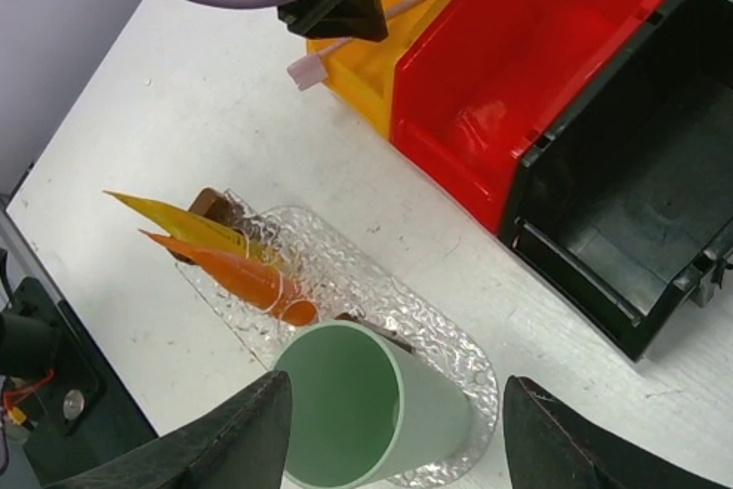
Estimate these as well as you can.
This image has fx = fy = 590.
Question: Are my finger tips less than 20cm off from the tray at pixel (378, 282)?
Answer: no

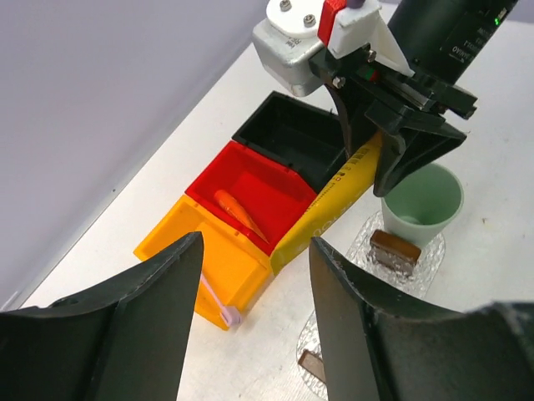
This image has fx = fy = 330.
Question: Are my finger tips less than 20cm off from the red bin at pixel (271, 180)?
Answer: no

